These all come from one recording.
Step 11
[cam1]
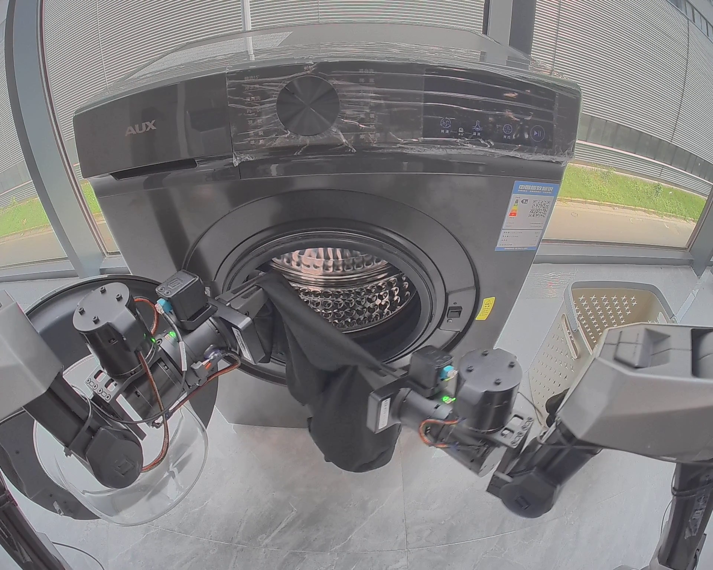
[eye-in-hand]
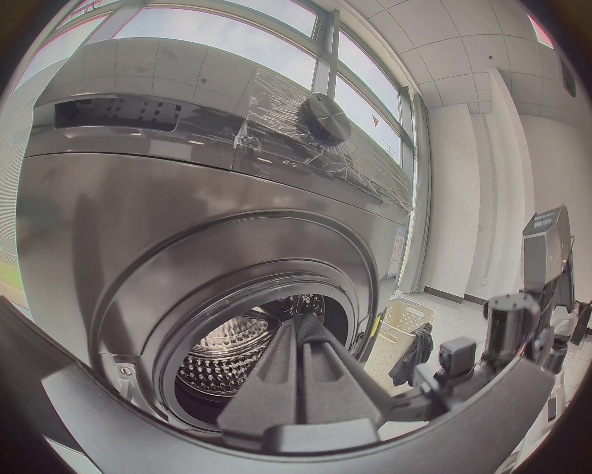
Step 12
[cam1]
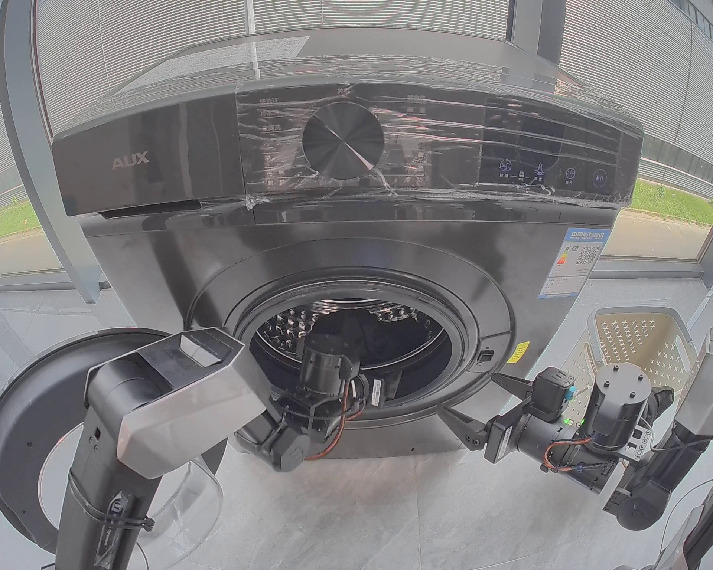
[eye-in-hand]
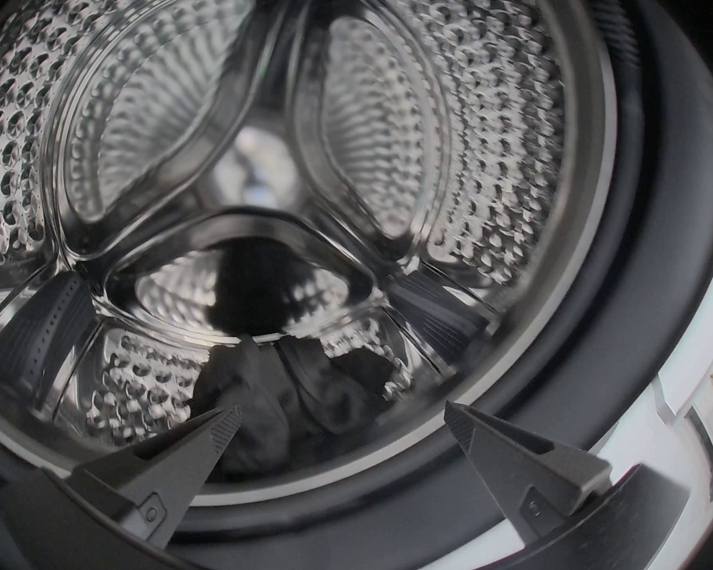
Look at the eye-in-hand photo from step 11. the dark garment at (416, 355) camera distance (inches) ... 16
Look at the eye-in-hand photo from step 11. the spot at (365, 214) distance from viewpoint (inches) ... 8
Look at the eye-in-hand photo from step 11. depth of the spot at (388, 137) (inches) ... 54
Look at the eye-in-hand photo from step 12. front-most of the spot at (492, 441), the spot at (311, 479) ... spot at (492, 441)
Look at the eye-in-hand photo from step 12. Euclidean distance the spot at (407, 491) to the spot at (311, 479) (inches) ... 2
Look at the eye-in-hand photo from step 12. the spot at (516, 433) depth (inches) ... 2
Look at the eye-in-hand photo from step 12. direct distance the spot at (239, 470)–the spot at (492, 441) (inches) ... 6
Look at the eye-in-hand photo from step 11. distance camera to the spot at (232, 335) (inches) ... 16
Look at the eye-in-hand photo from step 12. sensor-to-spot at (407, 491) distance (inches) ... 4
